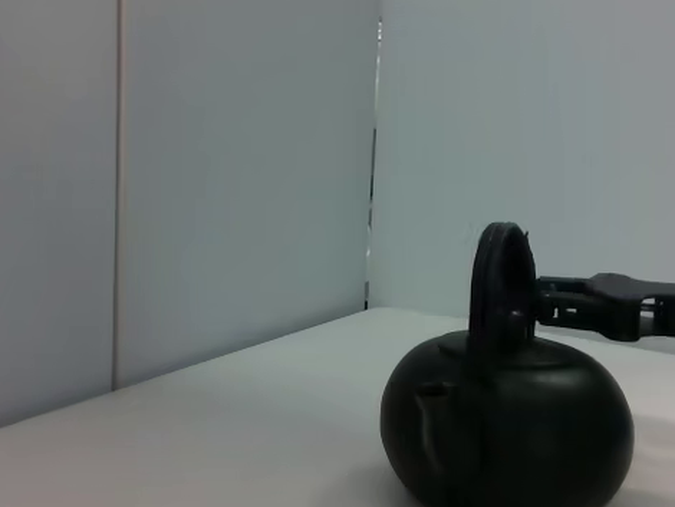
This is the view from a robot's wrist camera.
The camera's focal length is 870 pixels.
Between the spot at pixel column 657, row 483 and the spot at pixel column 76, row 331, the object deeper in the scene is the spot at pixel column 76, row 331.
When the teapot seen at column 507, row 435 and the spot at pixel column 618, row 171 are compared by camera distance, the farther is the spot at pixel column 618, row 171.
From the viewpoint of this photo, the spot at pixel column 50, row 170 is 58 centimeters away.
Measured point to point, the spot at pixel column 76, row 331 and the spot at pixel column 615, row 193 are 53 centimeters apart.
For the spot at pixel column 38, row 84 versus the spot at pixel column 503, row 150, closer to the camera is the spot at pixel column 38, row 84.
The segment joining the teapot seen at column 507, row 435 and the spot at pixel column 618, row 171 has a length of 49 centimeters.
